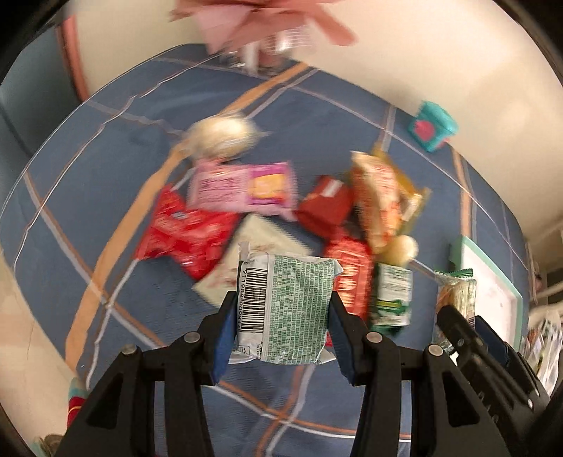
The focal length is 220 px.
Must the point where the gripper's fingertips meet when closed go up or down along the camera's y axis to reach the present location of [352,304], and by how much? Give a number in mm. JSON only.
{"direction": "down", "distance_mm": 23}

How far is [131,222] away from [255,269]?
0.532 ft

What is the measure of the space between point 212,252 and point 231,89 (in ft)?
0.926

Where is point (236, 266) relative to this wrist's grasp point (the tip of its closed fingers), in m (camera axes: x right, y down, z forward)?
(-0.035, -0.014, 0.040)

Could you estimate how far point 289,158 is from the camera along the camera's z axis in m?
0.246

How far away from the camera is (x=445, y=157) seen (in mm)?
342

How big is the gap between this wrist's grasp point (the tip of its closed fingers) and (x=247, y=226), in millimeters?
82

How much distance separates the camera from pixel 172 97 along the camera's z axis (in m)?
0.258

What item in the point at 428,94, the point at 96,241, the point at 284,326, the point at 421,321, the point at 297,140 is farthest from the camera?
the point at 428,94

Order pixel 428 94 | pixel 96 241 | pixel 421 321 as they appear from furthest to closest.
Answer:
pixel 428 94 > pixel 421 321 > pixel 96 241

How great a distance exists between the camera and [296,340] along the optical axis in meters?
0.099

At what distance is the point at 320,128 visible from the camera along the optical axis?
0.278 m

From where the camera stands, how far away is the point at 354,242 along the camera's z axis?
0.208 metres

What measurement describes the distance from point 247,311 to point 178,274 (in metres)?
0.105

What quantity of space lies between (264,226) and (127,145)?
21.9 centimetres

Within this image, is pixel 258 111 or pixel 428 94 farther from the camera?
pixel 428 94

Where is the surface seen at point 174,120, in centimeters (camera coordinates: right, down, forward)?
(-14.6, -16.7, 23.9)

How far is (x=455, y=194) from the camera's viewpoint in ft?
0.976

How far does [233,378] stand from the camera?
150mm

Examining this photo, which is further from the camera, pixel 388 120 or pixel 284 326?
pixel 388 120

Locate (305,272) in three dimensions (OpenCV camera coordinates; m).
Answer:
(0.013, 0.016, 0.108)

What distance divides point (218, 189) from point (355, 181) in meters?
0.134

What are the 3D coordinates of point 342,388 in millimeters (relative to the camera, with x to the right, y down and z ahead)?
(57, 136, 160)

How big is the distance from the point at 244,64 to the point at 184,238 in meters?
0.397

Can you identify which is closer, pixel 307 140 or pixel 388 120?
pixel 307 140

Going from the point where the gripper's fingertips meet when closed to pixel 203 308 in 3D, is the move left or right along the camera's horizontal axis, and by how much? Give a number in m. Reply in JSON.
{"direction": "left", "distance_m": 0.065}

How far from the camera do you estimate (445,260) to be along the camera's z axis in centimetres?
23.8
